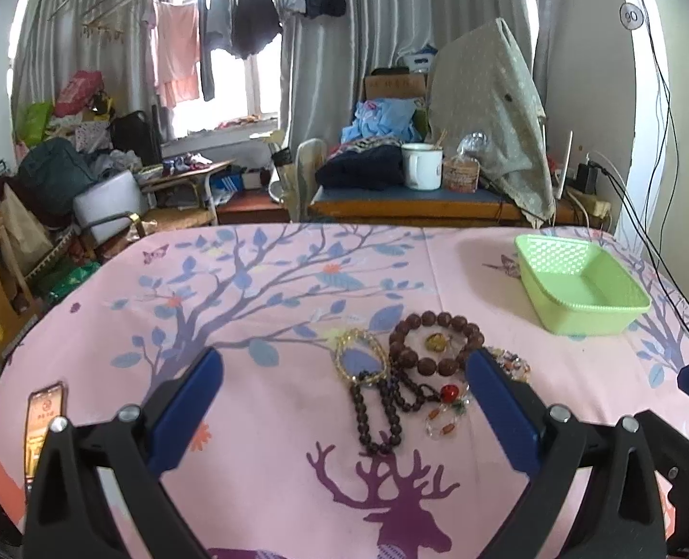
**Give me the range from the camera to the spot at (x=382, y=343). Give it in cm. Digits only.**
28.2

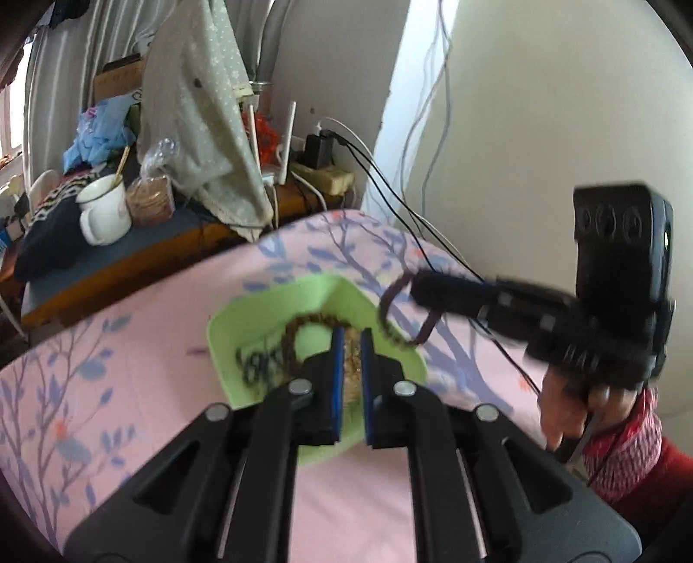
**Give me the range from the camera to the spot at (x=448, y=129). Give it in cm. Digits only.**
46.3

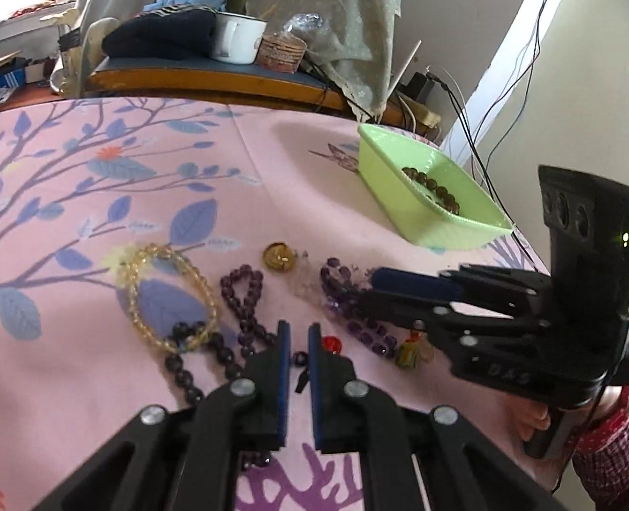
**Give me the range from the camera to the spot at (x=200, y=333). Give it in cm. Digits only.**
12.9

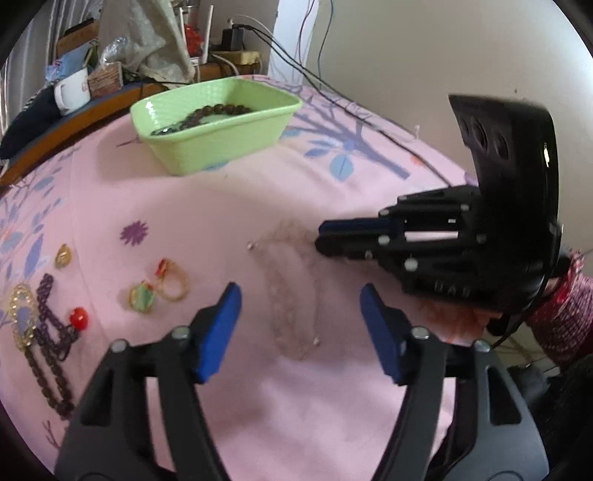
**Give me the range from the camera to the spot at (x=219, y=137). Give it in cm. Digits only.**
17.7

